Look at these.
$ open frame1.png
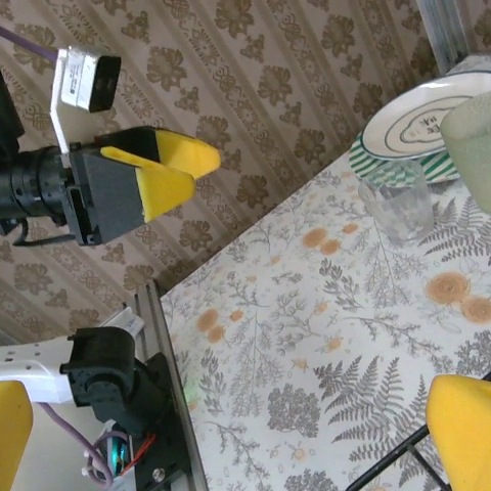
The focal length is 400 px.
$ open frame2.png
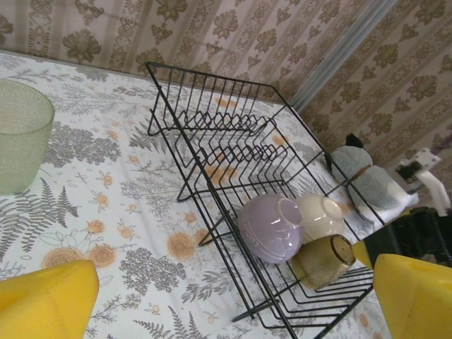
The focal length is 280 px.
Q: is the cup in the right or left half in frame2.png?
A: right
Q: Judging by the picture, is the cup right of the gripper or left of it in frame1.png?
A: right
